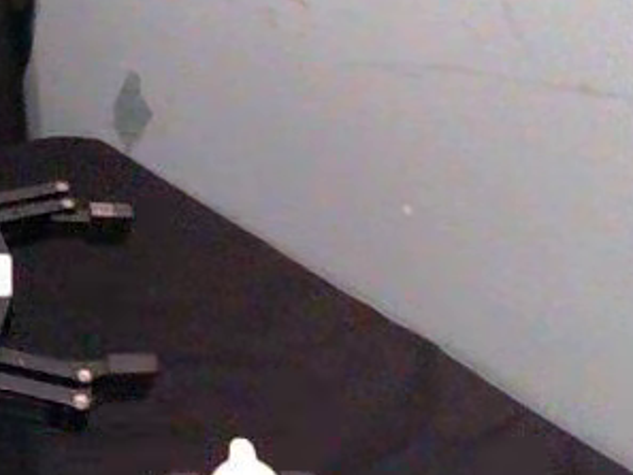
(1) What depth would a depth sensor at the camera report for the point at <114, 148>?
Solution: 78.5 centimetres
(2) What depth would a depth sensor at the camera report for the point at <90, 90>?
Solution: 80.2 centimetres
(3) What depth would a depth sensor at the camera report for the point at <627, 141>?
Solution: 41.3 centimetres
